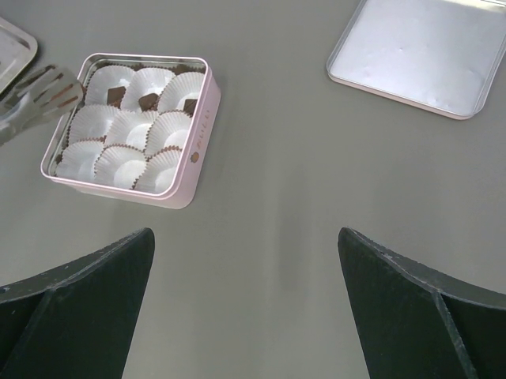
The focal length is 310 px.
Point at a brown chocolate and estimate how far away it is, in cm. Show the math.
Location: (148, 102)
Endpoints: (138, 104), (157, 100)
Apparent size = √((157 - 138)² + (104 - 100)²) = 19 px
Actual size ≈ 2.7 cm
Distance = focal length · actual size / apparent size = 310 · 2.7 / 19 = 44.1 cm
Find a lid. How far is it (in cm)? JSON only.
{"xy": [428, 54], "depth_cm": 37.9}
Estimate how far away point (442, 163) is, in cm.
33.8
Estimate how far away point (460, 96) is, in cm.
35.4
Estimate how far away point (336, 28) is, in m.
0.421
